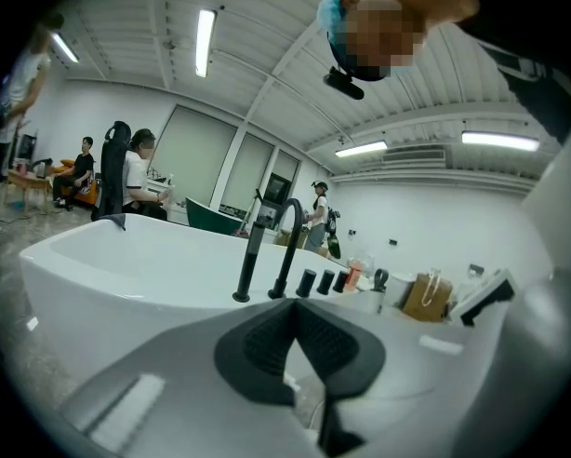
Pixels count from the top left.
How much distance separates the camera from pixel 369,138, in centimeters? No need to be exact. Looks like 217 centimeters.
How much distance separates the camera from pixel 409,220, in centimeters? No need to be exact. Looks like 229 centimeters.
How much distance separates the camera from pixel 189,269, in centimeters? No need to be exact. Looks like 34 centimeters.
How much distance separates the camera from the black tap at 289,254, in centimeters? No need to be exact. Looks like 36 centimeters.
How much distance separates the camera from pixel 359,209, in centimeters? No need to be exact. Looks like 335 centimeters.
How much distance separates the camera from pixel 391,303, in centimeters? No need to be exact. Looks like 170 centimeters.
